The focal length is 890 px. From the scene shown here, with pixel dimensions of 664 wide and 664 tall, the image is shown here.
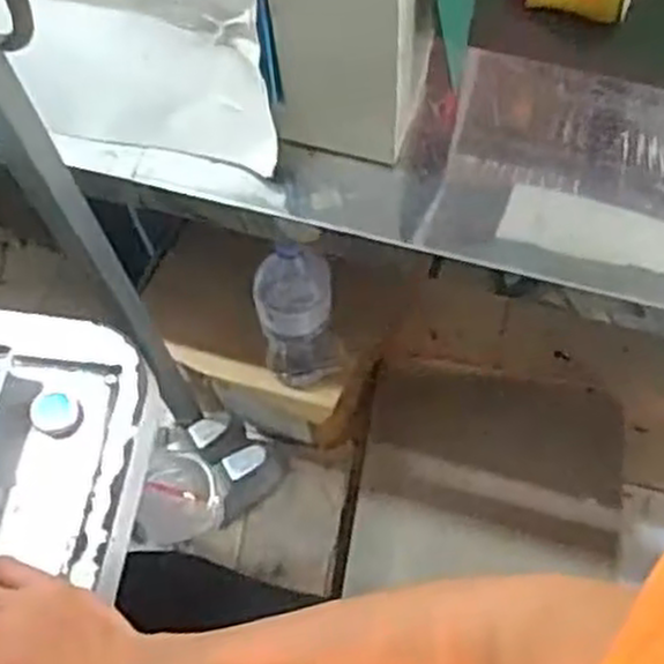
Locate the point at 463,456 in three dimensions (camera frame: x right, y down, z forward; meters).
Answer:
(0.220, 0.204, 1.484)

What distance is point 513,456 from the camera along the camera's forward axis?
4.872 feet

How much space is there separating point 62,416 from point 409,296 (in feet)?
3.087

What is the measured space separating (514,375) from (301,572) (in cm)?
47.0

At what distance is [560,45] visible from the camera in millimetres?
931

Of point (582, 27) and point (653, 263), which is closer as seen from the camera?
point (582, 27)

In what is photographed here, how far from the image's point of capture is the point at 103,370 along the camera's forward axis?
0.596 meters

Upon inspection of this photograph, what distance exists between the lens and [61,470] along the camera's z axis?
1.912 feet

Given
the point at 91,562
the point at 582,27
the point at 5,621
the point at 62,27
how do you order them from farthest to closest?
the point at 582,27 → the point at 62,27 → the point at 91,562 → the point at 5,621

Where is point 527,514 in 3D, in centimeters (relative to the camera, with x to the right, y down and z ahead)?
(30.3, 28.0, 138.6)

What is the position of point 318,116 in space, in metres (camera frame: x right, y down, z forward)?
(-0.011, -0.183, 0.742)

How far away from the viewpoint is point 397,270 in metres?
1.457

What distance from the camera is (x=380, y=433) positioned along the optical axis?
1459 millimetres

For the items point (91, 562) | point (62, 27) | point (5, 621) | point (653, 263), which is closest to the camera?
point (5, 621)

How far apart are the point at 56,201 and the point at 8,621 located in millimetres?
375

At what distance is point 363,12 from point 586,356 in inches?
37.20

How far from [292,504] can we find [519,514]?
0.354m

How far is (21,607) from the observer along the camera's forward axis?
1.651 feet

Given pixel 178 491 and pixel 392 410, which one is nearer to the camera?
pixel 178 491

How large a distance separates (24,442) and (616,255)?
149.9 centimetres

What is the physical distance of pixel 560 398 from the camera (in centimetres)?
148.3

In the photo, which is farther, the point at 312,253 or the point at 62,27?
the point at 312,253

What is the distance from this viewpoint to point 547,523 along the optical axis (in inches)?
54.08
